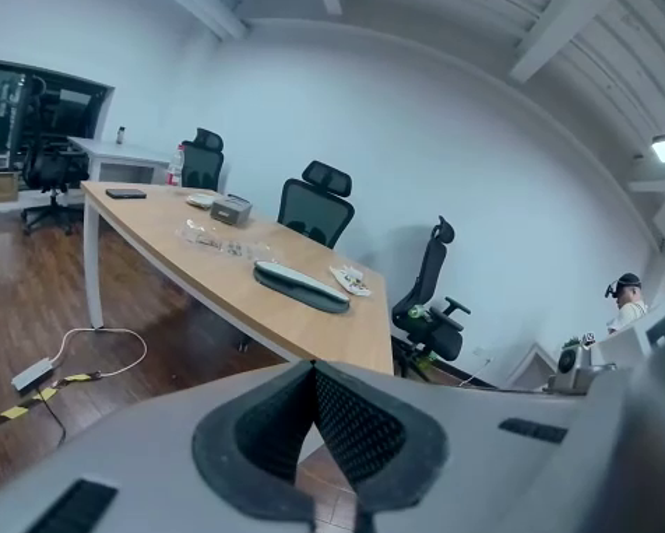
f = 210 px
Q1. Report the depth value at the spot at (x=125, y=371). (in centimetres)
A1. 65.4 centimetres

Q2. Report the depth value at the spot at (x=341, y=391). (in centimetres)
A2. 8.5 centimetres

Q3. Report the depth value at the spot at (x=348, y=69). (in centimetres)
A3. 153.8 centimetres

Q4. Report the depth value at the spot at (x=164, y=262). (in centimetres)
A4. 40.4 centimetres

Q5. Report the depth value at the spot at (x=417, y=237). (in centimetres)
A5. 182.1 centimetres

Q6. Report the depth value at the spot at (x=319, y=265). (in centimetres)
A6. 84.3 centimetres

